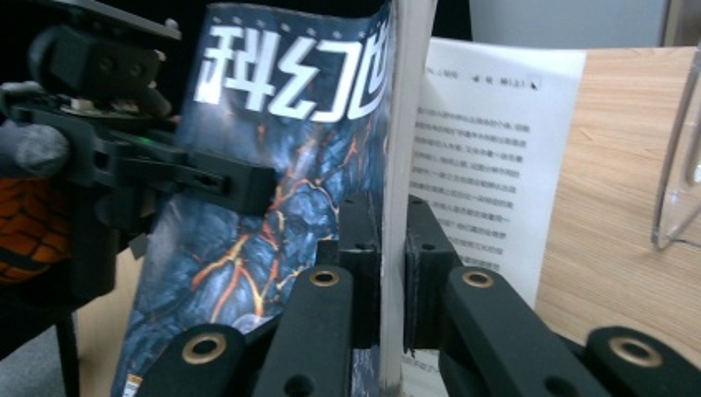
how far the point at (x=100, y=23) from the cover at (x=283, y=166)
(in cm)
12.2cm
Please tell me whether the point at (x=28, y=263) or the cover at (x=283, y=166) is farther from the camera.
the point at (x=28, y=263)
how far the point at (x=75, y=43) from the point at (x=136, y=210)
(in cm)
8.7cm
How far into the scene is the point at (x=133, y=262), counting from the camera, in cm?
38.2cm
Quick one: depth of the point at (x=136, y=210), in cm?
19.0cm
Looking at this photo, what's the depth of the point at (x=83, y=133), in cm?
16.4cm
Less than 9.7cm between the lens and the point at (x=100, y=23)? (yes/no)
no
